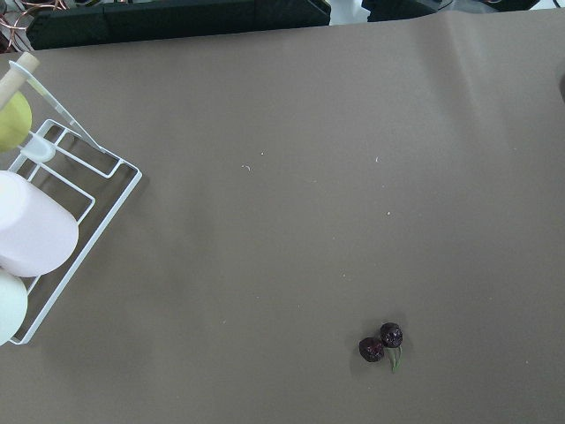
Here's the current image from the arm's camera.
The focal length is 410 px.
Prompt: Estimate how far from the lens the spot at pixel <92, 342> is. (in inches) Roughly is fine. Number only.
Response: 17

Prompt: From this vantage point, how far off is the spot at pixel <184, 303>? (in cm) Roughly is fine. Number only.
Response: 46

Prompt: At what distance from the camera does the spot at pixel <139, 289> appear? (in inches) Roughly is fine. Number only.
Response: 18

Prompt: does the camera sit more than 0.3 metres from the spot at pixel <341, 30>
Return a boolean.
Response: true

